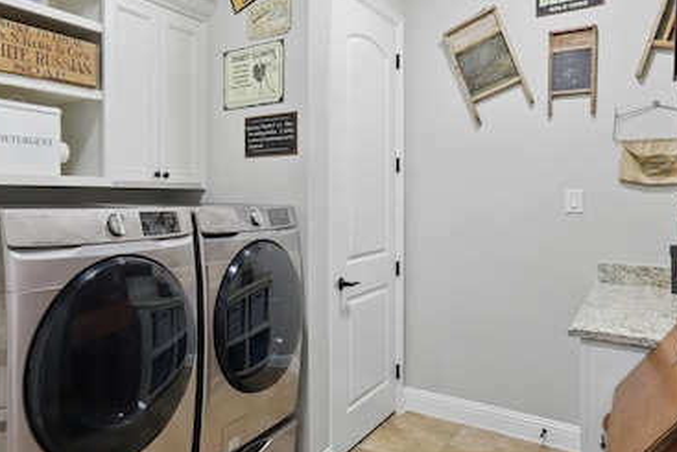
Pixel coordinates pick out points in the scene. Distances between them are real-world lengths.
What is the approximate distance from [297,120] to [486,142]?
1.22m

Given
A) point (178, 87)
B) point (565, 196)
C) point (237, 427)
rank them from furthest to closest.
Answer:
point (565, 196), point (178, 87), point (237, 427)

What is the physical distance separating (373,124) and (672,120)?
131 centimetres

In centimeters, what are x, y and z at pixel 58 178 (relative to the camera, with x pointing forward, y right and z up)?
(174, -100, 17)

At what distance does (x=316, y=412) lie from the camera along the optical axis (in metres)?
2.37

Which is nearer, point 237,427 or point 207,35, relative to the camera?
point 237,427

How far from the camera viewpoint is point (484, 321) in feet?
10.2

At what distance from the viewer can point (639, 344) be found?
164 cm

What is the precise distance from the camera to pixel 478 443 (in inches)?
115

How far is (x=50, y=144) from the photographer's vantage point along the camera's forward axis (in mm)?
1728

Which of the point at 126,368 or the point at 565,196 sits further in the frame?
the point at 565,196

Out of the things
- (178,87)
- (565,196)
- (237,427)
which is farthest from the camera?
(565,196)

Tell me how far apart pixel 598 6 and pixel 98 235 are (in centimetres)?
258

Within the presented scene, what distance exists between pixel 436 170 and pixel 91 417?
92.2 inches

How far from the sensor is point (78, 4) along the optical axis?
6.38 ft

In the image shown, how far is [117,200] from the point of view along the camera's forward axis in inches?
95.6

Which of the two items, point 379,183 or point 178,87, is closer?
point 178,87

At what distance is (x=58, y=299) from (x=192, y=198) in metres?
1.47

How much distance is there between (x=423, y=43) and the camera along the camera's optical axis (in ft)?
10.3

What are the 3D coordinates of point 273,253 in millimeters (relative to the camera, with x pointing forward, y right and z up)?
(2045, -261, -106)

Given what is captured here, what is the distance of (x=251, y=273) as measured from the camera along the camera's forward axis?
191 cm

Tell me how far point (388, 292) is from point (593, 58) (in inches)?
60.3

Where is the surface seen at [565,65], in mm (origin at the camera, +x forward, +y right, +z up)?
(2839, 1091, 803)
